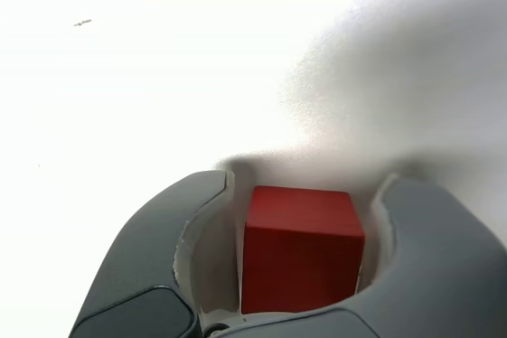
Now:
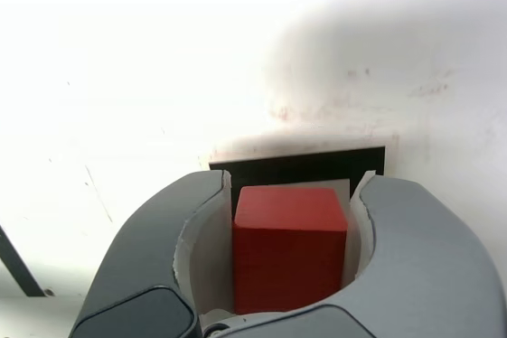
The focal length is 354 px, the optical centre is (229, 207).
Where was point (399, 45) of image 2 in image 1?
hidden
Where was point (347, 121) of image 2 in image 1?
out of view
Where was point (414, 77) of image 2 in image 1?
out of view
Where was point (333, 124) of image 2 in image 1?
out of view
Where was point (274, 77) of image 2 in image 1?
out of view
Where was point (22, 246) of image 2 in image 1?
out of view
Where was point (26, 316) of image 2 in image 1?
out of view
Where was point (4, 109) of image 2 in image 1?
out of view
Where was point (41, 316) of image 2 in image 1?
out of view
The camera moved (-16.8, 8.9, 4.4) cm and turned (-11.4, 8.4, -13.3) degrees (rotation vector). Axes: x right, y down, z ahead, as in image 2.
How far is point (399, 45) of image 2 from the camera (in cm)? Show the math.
Same point in image 1: hidden, so can't triangulate
Depth by eye ≈ 15.9 cm
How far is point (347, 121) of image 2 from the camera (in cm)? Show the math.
Same point in image 1: out of view, so can't triangulate
Depth by eye ≈ 18.1 cm
